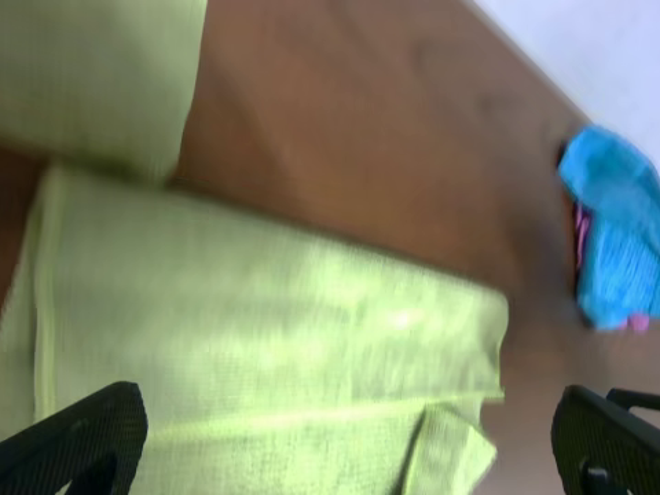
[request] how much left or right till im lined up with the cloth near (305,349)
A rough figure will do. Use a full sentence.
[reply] The arm's lateral step to align the jaws with the cloth near (305,349) is 2 centimetres to the left.
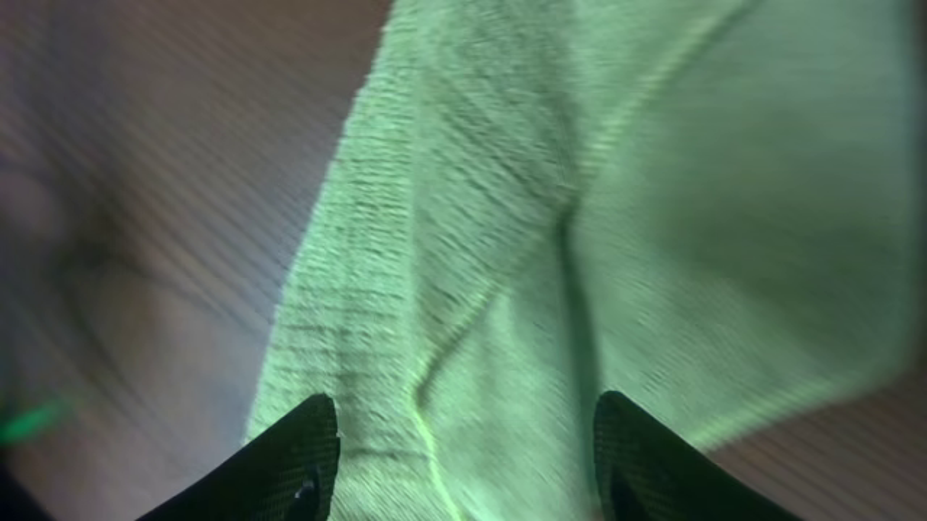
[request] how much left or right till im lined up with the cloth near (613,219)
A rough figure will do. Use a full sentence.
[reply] The arm's lateral step to align the jaws with the cloth is 5 centimetres to the right.
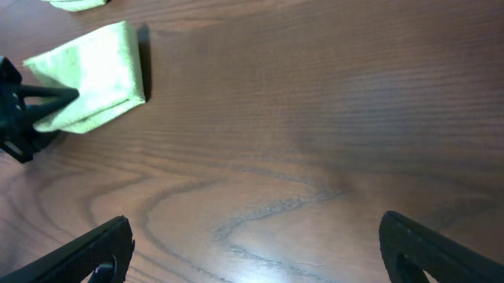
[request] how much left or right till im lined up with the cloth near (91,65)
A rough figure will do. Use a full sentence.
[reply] The arm's lateral step to align the jaws with the cloth near (91,65) is 20 centimetres to the left.
